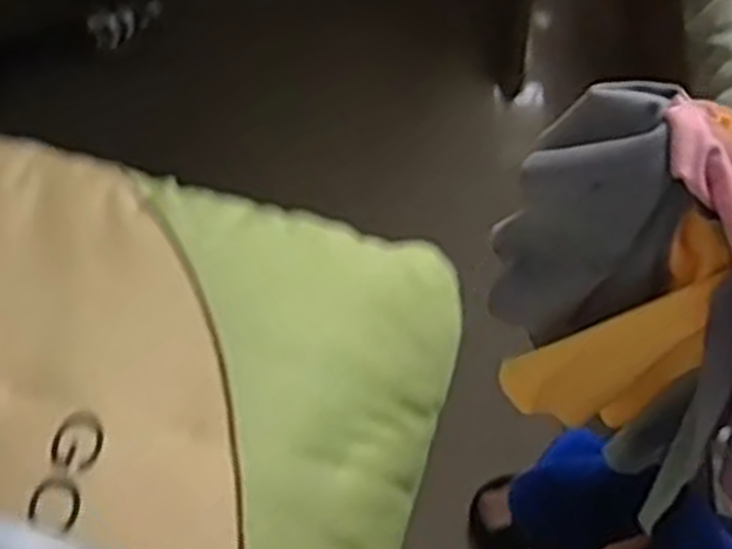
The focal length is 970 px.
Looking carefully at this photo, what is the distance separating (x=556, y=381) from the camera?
1.155ft

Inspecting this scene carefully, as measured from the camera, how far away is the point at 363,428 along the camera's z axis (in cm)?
45.3

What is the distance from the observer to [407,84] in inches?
49.75

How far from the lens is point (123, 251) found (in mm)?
465

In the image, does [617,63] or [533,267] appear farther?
[617,63]

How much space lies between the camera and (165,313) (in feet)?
1.464

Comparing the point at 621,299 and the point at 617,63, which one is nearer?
the point at 621,299

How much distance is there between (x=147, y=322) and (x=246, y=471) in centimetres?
8.1

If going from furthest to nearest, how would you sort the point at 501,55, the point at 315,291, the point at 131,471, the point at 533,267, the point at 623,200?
1. the point at 501,55
2. the point at 315,291
3. the point at 131,471
4. the point at 533,267
5. the point at 623,200

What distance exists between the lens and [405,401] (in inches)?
18.61

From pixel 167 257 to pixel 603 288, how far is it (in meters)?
0.220

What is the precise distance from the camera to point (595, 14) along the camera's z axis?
1283 millimetres

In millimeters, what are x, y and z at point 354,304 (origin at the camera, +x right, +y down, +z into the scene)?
(-5, 14, 462)

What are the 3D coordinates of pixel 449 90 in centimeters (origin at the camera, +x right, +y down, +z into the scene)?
(10.9, -24.1, 124.5)

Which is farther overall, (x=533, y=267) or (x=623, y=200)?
(x=533, y=267)

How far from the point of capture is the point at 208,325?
443 millimetres

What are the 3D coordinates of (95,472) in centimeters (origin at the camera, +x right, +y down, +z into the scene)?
(-11.0, 8.1, 41.4)

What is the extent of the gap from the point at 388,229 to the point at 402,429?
835mm

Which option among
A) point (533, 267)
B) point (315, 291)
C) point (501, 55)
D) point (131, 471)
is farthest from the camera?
point (501, 55)

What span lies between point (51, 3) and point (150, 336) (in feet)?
3.175

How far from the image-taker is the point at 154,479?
0.416 metres

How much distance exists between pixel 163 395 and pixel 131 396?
0.52 inches

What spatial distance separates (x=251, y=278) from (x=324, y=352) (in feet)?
0.159
